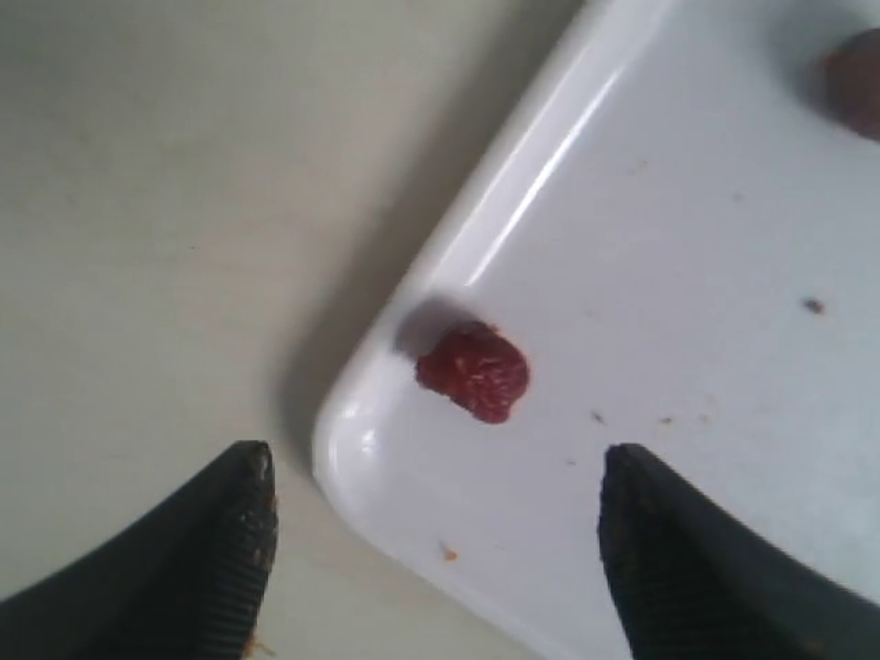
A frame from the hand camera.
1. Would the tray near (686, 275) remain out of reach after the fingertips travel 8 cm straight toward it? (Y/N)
Y
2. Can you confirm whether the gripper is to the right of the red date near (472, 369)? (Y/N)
N
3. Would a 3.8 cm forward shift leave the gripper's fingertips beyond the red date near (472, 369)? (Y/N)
N
